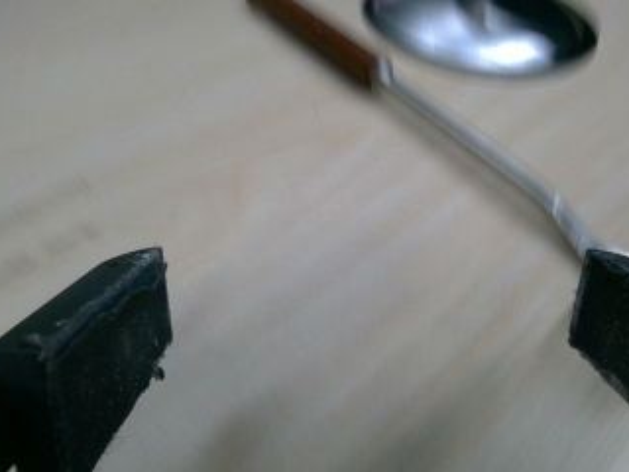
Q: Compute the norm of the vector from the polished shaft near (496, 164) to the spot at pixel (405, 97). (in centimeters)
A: 6.6
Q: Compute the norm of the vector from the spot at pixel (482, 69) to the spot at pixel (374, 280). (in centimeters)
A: 16.9
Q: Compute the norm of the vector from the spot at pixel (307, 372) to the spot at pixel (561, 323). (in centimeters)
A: 9.4
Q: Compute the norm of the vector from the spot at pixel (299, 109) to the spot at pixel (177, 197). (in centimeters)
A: 8.3
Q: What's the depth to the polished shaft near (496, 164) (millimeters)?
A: 204
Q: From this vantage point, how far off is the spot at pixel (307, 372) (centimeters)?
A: 14.1
